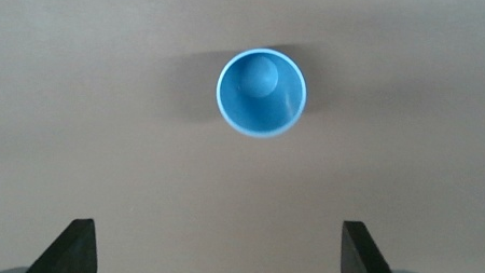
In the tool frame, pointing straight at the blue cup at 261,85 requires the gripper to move up.
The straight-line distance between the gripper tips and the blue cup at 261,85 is 309 mm.
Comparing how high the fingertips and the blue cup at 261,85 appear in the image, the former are lower.
